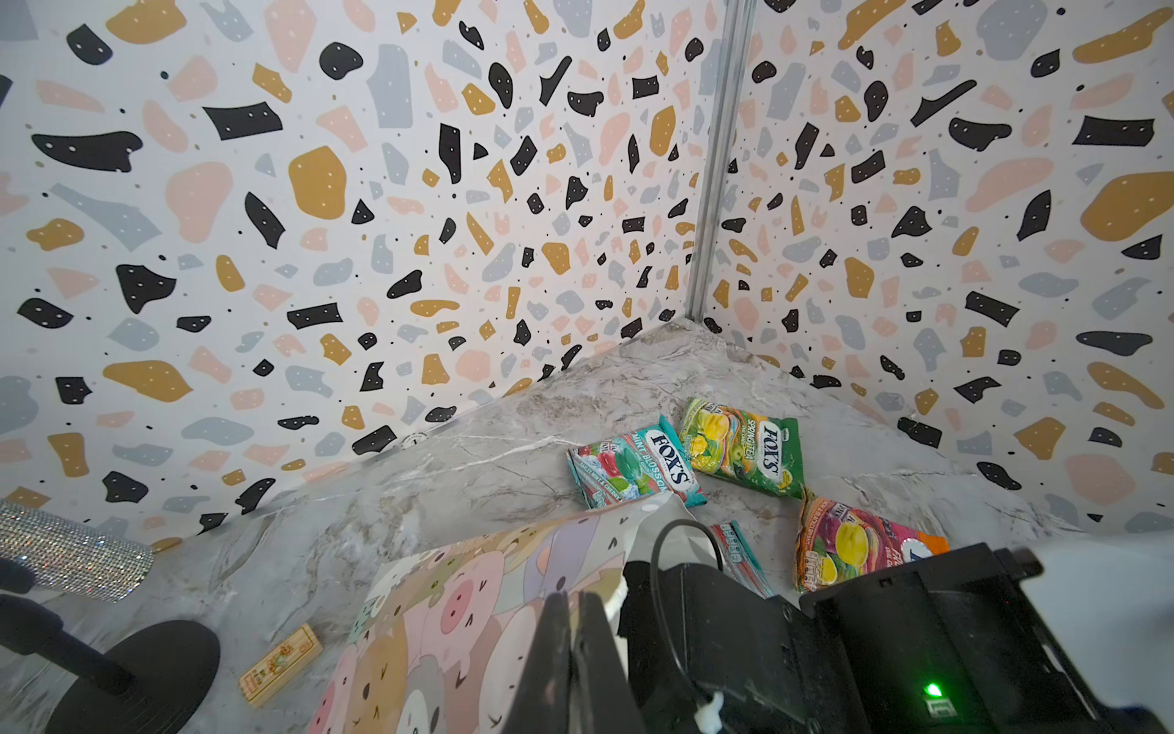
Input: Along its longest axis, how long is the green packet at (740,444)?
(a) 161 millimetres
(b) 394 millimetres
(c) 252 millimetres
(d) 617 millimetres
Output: a
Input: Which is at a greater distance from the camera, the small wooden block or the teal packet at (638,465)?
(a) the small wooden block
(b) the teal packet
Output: b
